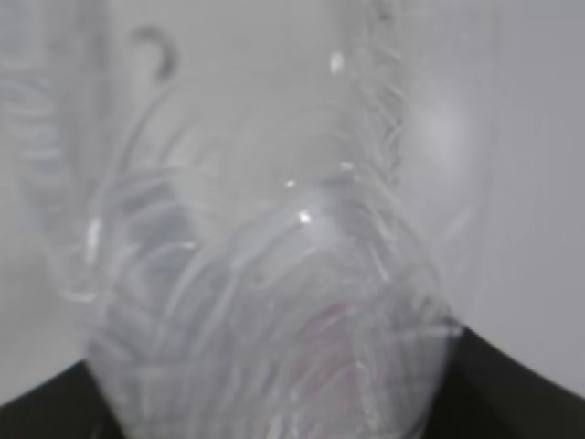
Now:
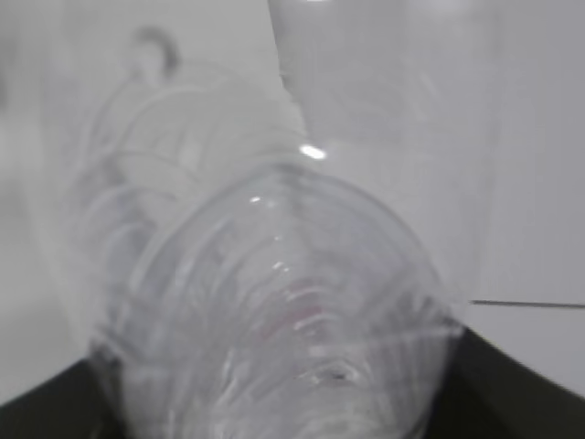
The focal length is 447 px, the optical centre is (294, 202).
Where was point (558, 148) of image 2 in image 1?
[541, 234]
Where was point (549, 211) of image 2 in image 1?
[512, 287]
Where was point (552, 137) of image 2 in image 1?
[540, 223]
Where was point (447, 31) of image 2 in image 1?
[484, 93]
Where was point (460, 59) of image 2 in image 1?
[485, 123]
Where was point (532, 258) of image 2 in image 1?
[481, 323]
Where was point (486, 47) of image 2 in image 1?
[513, 121]
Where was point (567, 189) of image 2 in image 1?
[535, 273]
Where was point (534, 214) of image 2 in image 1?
[498, 285]
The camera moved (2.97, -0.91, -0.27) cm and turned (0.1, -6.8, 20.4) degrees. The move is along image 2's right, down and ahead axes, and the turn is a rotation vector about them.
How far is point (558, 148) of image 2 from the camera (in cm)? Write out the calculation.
Match in image 1: (541, 234)
Lens distortion: small
With the camera's turn undone = (541, 234) rotated by (-0.1, 6.8, -20.4) degrees = (610, 132)
Parallax in x = 610 - 558 = 52 px
Pixels from centre = 610 - 294 = 316 px
Depth = (focal length × move right - pixels from centre × move ahead) / parallax = (447 × 2.97 - 316 × (-0.27)) / 52 = (1327.59 - (-85.32)) / 52 = 1412.91 / 52 = 27.2 cm
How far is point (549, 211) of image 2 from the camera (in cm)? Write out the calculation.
Match in image 1: (512, 287)
Lens distortion: small
With the camera's turn undone = (512, 287) rotated by (-0.1, 6.8, -20.4) degrees = (599, 197)
Parallax in x = 599 - 549 = 50 px
Pixels from centre = 599 - 294 = 305 px
Depth = (focal length × move right - pixels from centre × move ahead) / parallax = (447 × 2.97 - 305 × (-0.27)) / 50 = (1327.59 - (-82.35)) / 50 = 1409.94 / 50 = 28.2 cm
